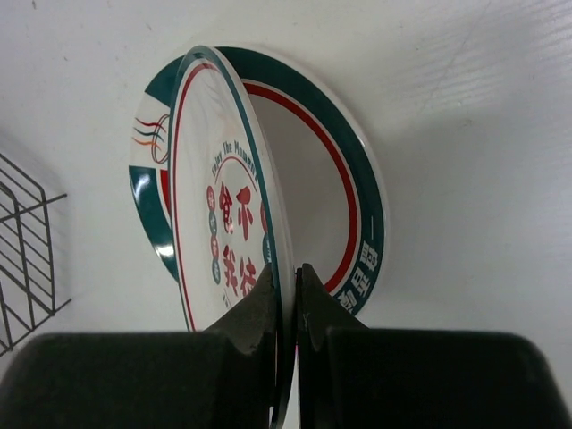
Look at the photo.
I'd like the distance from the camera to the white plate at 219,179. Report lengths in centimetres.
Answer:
22.5 centimetres
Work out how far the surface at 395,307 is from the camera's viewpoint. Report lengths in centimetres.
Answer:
21.7 centimetres
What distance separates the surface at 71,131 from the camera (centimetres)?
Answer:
32.1 centimetres
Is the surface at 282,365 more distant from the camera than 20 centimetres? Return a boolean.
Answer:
False
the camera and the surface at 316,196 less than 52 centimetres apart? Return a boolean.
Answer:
True
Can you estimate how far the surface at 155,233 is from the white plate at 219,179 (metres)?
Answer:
0.090 metres
